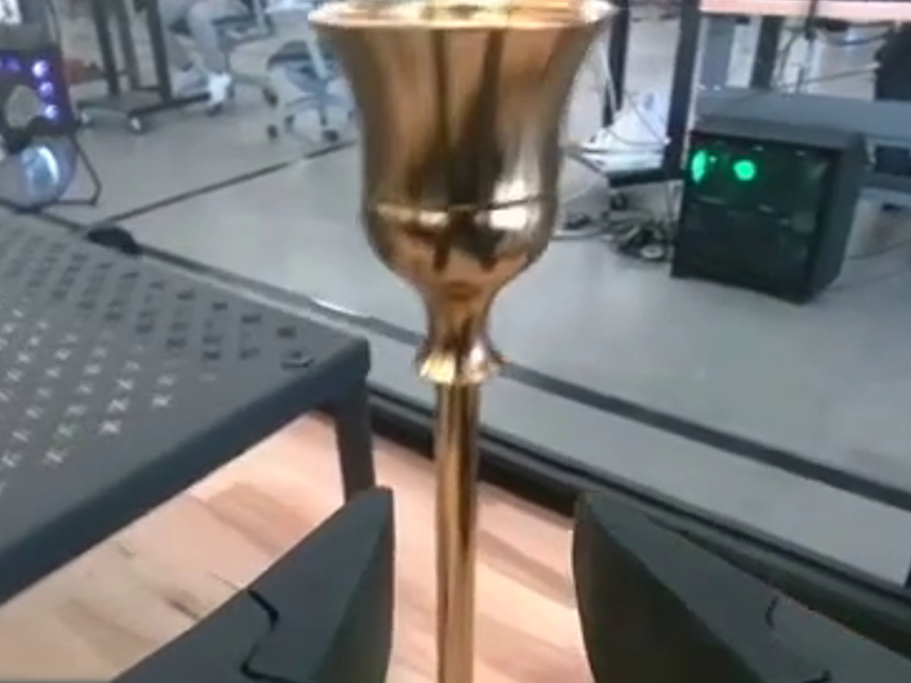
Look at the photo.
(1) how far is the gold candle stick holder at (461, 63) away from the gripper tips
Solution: 5.9 centimetres
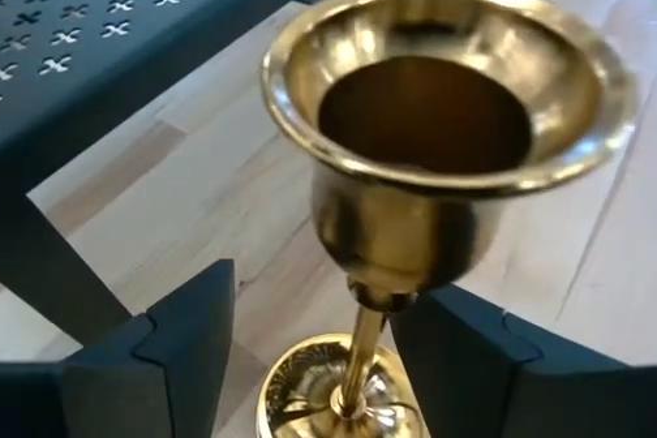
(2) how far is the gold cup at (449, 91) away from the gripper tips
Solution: 5.9 centimetres
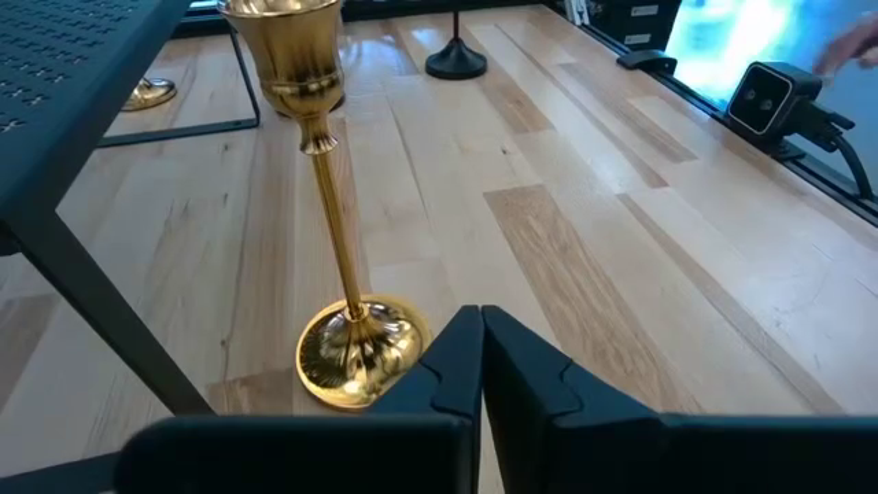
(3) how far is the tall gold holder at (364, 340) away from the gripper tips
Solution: 11.1 centimetres
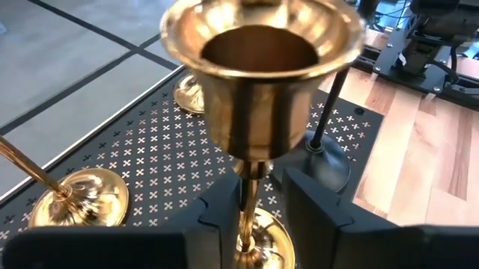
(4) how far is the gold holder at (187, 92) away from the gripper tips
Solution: 16.7 centimetres
